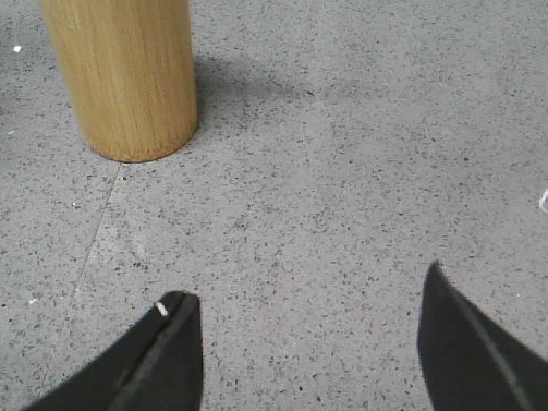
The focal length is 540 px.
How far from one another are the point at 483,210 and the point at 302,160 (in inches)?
4.95

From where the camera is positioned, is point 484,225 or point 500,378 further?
point 484,225

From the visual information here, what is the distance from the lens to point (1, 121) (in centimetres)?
38.4

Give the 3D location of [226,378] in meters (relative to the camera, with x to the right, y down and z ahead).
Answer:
(-0.024, 0.088, 0.281)

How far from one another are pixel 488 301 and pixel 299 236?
0.386ft

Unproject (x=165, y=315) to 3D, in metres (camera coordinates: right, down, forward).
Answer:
(-0.020, 0.020, 0.101)

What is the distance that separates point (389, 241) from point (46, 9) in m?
0.23

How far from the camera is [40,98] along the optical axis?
40.0 centimetres

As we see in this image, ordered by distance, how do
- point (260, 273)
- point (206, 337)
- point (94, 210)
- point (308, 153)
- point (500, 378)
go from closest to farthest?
point (500, 378) → point (206, 337) → point (260, 273) → point (94, 210) → point (308, 153)

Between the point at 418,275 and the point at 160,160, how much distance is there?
0.18m

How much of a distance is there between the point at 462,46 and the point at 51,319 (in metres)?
0.38

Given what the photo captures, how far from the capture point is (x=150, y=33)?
292 millimetres

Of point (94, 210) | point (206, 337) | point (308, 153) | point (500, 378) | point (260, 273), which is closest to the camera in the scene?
point (500, 378)

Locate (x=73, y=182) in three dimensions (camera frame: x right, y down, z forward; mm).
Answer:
(-129, -15, 354)

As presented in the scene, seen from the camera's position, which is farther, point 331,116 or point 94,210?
point 331,116

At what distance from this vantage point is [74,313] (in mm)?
300

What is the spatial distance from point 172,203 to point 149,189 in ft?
0.06

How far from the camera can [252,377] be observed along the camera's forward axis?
282mm

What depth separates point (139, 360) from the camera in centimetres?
8.7

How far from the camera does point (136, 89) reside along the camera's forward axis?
317 mm

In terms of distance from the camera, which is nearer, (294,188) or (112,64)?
(112,64)

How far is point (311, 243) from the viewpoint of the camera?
332 mm

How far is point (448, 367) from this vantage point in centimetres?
9.6
